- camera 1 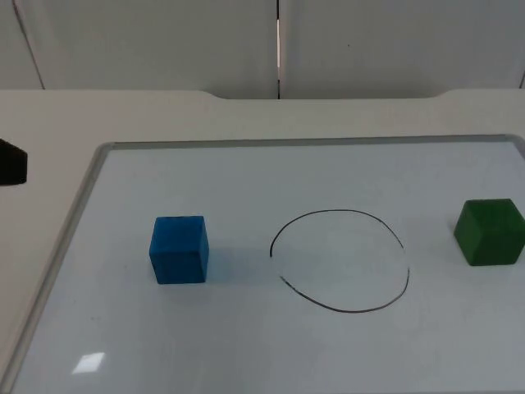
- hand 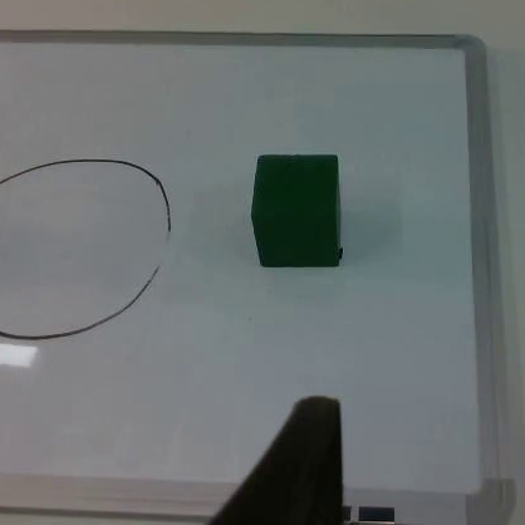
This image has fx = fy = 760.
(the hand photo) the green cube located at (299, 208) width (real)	5 cm
